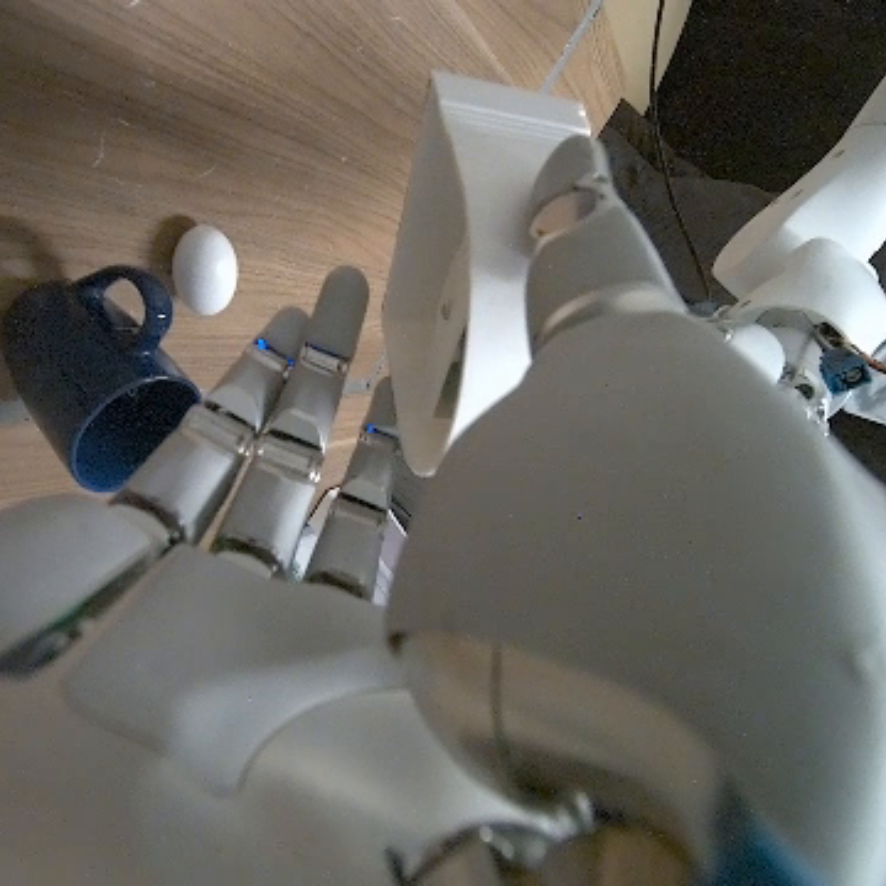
Teleop here, how wide is the ball so I can set the jaws? -> Roughly 4.3 cm.
Which is further into the scene, the mug or the ball? -> The ball.
